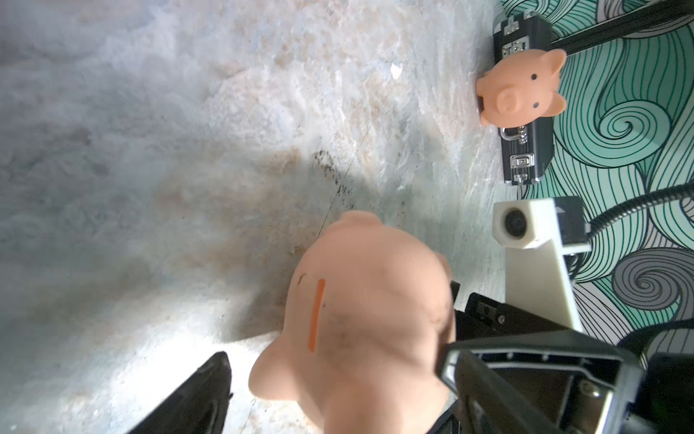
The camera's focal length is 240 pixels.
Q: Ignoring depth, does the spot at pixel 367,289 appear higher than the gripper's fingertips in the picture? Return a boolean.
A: True.
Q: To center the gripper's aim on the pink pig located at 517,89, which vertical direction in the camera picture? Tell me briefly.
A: That's a move up.
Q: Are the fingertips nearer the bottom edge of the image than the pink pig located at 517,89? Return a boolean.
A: True.
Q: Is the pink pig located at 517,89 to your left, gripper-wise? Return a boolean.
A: False
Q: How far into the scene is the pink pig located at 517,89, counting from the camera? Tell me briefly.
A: I'd say 14.2 inches.
